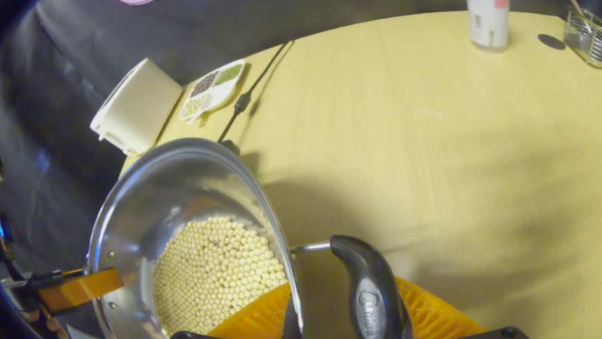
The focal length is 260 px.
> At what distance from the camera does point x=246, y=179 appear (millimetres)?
147 millimeters
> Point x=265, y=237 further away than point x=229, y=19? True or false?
false
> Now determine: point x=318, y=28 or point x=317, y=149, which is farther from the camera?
point x=318, y=28
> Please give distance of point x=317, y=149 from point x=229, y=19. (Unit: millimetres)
400 millimeters
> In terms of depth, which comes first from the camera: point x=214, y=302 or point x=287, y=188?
point x=214, y=302
